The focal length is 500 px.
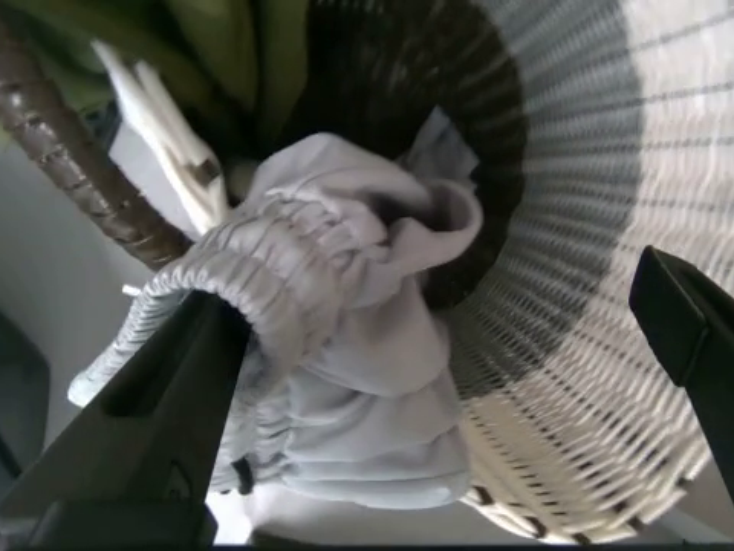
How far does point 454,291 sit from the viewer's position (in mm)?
514

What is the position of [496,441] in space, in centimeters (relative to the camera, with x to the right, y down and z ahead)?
(8.5, 10.9, 31.7)

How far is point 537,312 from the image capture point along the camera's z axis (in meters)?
0.41

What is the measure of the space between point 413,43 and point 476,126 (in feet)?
0.37

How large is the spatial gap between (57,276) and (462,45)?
19.57 inches

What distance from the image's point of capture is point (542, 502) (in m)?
0.26

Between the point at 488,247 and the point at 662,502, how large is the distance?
30.5 cm

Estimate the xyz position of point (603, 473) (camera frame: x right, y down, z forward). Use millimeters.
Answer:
(139, 116, 275)

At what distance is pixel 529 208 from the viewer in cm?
47.5

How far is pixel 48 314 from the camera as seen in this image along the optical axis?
22.24 inches

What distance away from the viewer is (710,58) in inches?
11.29

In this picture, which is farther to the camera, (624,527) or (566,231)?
(566,231)

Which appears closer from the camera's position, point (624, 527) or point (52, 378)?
point (624, 527)

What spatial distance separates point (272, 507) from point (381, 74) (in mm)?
521

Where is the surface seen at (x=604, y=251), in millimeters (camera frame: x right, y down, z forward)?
(190, -19, 377)

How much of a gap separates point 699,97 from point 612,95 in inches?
3.01

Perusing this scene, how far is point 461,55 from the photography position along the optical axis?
0.50 m

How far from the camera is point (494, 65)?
479 mm

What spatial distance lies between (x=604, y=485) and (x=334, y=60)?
509 mm

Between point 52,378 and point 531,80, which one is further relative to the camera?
point 52,378

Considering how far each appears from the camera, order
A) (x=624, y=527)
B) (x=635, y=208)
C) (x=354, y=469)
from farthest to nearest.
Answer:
(x=635, y=208)
(x=624, y=527)
(x=354, y=469)

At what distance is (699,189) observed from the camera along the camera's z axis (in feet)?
1.01

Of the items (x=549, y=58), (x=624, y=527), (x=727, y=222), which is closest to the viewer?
(x=624, y=527)
